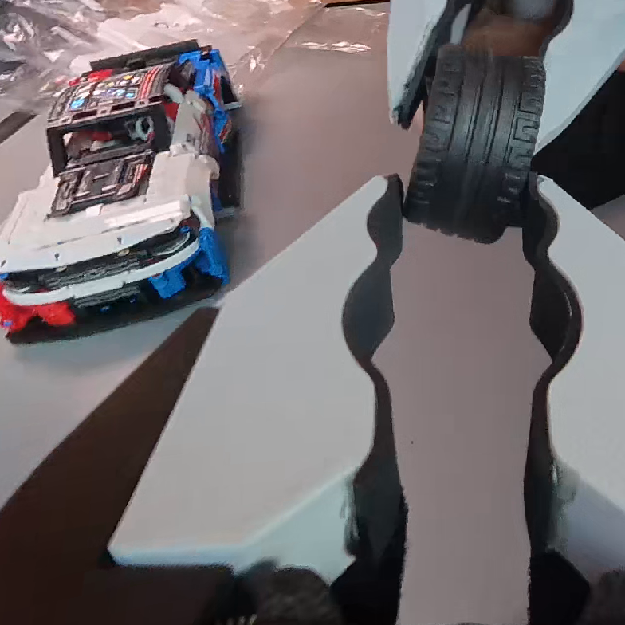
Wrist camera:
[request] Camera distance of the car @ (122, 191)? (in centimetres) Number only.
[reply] 39.4
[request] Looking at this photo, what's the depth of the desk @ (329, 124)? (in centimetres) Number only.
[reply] 49.8
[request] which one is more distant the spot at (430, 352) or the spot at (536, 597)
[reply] spot at (430, 352)
